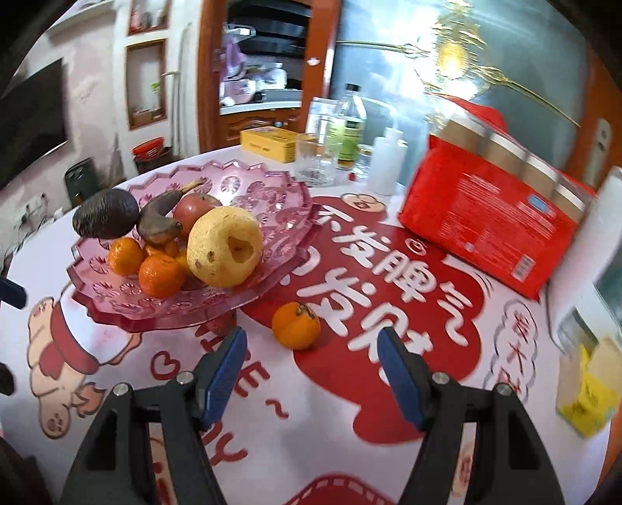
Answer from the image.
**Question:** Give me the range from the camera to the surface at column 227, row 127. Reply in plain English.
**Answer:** The depth is 45.5 in.

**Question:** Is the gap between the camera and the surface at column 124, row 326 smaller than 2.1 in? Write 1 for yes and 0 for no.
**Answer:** 0

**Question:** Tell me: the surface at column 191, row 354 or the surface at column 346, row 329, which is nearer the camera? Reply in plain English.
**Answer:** The surface at column 191, row 354, it seems.

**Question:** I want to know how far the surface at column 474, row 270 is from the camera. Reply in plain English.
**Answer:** It's about 11.9 in away.

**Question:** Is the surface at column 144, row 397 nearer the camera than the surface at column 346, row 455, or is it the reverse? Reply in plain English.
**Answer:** The surface at column 144, row 397.

